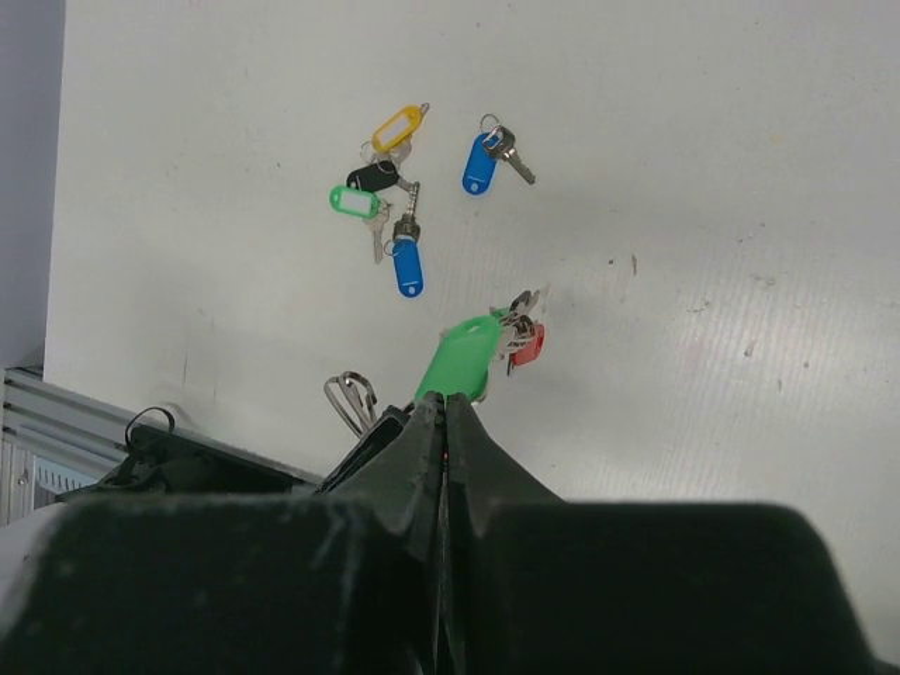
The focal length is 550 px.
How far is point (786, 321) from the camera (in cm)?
36.6
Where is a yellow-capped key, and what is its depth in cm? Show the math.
Location: (404, 123)
Opposite edges: (372, 147), (428, 105)
Apparent span = √((428 − 372)² + (147 − 105)²) = 70 px
Actual span ≈ 5.6 cm
Depth = focal length × actual span ÷ apparent span = 550 × 5.6 ÷ 70 = 44.0 cm
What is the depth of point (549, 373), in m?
0.424
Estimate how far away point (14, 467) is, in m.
0.656
